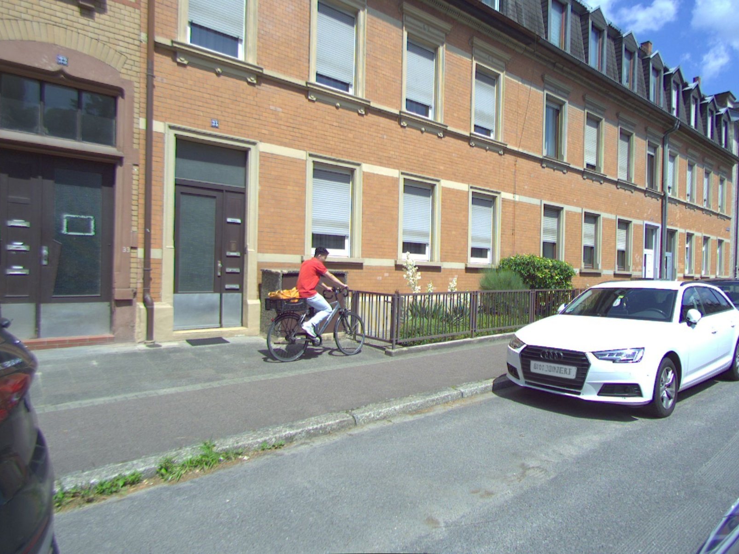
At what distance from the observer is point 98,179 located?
713 centimetres

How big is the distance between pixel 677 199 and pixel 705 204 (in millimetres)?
3554

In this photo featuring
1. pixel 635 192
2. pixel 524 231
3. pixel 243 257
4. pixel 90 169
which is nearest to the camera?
pixel 90 169

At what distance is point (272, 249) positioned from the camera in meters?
8.63

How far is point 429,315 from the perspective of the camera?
325 inches

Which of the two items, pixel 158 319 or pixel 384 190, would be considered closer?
pixel 158 319

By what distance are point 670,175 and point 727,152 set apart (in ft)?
24.9

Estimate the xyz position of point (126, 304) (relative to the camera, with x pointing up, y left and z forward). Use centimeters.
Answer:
(-40, 374, 719)

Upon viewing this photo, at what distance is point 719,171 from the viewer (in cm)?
2318

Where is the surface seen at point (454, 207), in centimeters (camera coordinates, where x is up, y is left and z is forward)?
(170, -216, 1148)

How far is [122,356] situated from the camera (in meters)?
6.52

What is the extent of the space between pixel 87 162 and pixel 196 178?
1572 millimetres

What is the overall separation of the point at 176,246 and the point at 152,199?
832 millimetres

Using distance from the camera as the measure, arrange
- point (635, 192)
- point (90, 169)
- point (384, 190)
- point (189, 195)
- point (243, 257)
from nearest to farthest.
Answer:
point (90, 169)
point (189, 195)
point (243, 257)
point (384, 190)
point (635, 192)

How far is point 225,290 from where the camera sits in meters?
8.29

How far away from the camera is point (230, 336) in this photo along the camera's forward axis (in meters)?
8.05

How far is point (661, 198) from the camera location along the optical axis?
61.1 feet

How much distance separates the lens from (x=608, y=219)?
52.6 feet

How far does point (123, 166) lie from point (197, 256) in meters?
1.76

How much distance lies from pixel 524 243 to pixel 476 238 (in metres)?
1.93

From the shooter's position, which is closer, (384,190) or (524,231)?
(384,190)

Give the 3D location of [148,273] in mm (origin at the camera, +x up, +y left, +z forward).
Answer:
(45, 3446, 7281)
